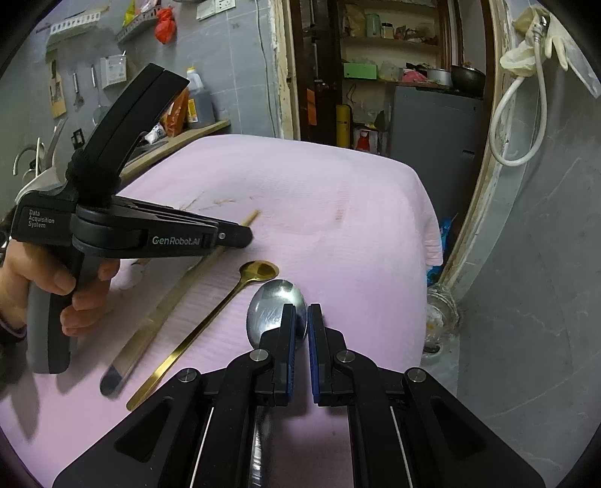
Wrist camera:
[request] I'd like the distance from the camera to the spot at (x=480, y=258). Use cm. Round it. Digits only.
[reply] 71
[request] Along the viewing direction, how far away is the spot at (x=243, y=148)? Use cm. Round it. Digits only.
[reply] 37
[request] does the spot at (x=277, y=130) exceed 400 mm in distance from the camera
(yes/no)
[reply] yes
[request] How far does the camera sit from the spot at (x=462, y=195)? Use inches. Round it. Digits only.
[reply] 37
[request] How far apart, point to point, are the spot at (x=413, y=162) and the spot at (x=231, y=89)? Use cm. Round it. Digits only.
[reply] 85
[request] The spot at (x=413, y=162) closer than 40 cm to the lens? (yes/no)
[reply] no
